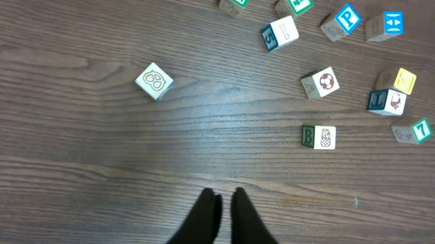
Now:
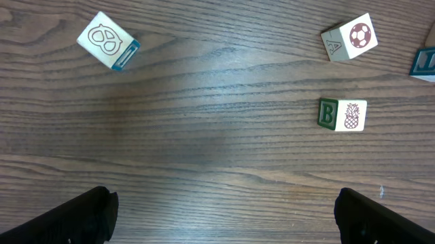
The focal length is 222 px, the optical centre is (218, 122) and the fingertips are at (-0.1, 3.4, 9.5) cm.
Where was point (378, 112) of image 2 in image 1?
[346, 137]
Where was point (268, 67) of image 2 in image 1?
[263, 102]
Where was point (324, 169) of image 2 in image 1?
[309, 181]
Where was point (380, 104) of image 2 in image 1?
[347, 131]
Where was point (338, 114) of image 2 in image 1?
[315, 136]
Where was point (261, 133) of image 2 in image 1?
[259, 151]
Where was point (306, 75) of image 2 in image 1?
[292, 108]
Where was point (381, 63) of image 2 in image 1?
[345, 100]
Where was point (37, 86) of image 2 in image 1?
[96, 111]
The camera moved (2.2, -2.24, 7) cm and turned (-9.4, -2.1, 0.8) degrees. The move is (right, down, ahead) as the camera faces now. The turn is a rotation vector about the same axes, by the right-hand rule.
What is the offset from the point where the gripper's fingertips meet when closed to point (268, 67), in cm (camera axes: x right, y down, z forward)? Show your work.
In image 1: (263, 102)
Lens distortion: small
Corrected for the turn = (263, 102) rotated by (9.4, 2.1, -0.8) degrees = (272, 63)
Shift in x = 272 − 268 = 4 px, too small to triangulate
Depth ≈ 21.7 cm
Right of the camera = (x − centre x) × depth ÷ focal length = (268 − 218) × 21.7 ÷ 222 = 4.9 cm
Down from the camera = (y − centre y) × depth ÷ focal length = (67 − 122) × 21.7 ÷ 222 = -5.4 cm
Offset = (right, down, depth) − fingertips = (4.9, -5.4, 21.7) − (-0.1, 3.4, 9.5) = (5.0, -8.8, 12.2) cm
Is that point where the fingertips would close? no
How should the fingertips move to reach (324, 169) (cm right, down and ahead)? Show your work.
In image 1: (309, 181)
Lens distortion: small
Corrected for the turn = (309, 181) rotated by (9.4, 2.1, -0.8) degrees = (316, 143)
Shift in y = 143 − 169 = -26 px
Pixels from centre = 143 − 122 = 21 px
Depth = (focal length × move down − pixels from centre × move ahead) ÷ shift = (222 × (-2.24) − 21 × 7) ÷ (-26) = (-497.28 − 147) ÷ (-26) = -644.28 ÷ (-26) = 24.8 cm
Right of the camera ≈ 12.0 cm
Down from the camera ≈ 5.3 cm
Offset = (right, down, depth) − fingertips = (12.0, 5.3, 24.8) − (-0.1, 3.4, 9.5) = (12.1, 1.9, 15.3) cm
Is that point where the fingertips would close? no
